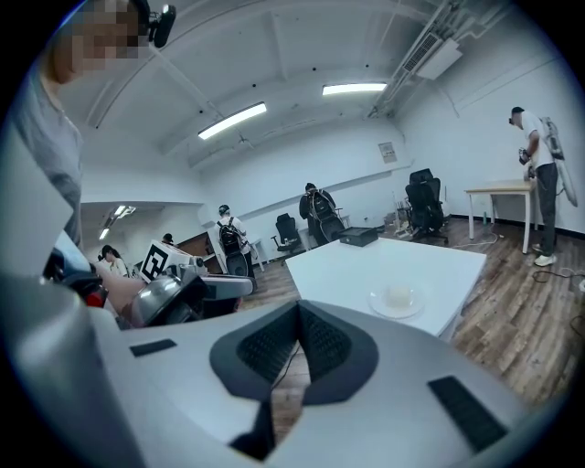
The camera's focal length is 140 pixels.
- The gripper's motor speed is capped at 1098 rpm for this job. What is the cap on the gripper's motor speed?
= 1098 rpm
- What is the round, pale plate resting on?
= The plate is resting on the white table.
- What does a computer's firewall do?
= It monitors network traffic and blocks connections that break its security rules.
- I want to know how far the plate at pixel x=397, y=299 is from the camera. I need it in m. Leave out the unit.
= 0.30
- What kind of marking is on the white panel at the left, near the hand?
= A black-and-white square marker pattern
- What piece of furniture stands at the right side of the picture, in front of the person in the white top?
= It is a small table with a light top and pale legs.
